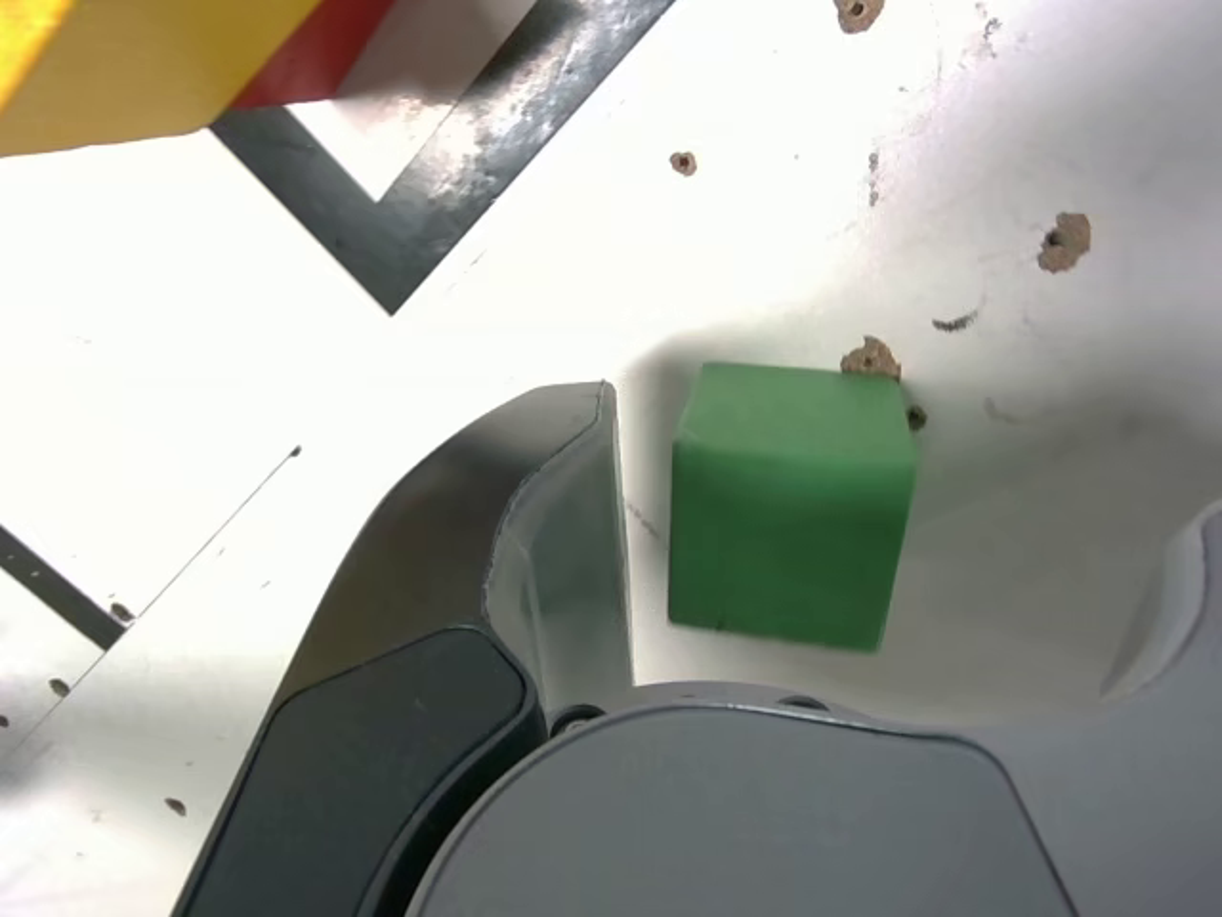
Width of the green cube located at x=791, y=526 please. I need it in cm. 4.0 centimetres.
Distance of the yellow cube located at x=153, y=58 from the lens? I need it in cm. 9.3 centimetres.
